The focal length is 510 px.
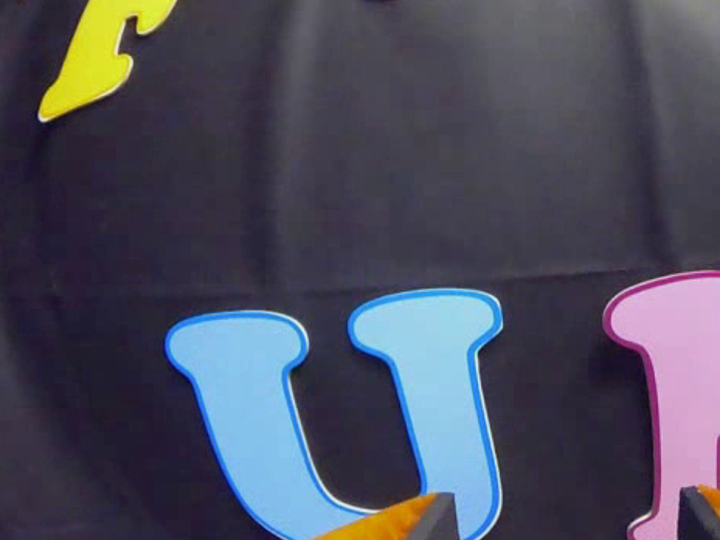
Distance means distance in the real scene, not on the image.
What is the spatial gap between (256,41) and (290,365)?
356 mm

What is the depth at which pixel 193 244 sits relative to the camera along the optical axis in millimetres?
464

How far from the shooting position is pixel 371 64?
42.0cm

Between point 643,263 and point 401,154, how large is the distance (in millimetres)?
224

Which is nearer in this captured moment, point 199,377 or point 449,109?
point 449,109

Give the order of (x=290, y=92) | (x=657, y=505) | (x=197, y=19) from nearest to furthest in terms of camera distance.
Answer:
(x=657, y=505) < (x=290, y=92) < (x=197, y=19)

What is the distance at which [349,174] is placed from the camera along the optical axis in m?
0.418

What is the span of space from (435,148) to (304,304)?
0.601 ft

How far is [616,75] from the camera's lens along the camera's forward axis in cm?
35.1

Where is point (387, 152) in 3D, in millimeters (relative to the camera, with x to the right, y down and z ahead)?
(19, -110, 409)

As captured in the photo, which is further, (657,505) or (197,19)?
(197,19)

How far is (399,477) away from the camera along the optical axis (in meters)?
0.405

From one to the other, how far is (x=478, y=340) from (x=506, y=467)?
12.9 centimetres

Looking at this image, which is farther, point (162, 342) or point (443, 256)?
point (162, 342)

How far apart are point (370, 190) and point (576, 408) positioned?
265 millimetres

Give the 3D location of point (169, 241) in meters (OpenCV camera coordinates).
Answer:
(-0.196, -0.030, 0.474)

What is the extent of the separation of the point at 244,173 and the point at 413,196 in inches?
6.54

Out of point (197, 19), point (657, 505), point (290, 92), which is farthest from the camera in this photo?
point (197, 19)

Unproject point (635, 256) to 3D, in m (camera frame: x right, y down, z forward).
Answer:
(0.212, -0.012, 0.342)

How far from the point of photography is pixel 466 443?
0.383 m

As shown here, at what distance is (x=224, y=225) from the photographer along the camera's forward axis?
453mm

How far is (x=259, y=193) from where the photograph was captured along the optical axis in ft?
1.454

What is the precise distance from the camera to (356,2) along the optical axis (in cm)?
43.4
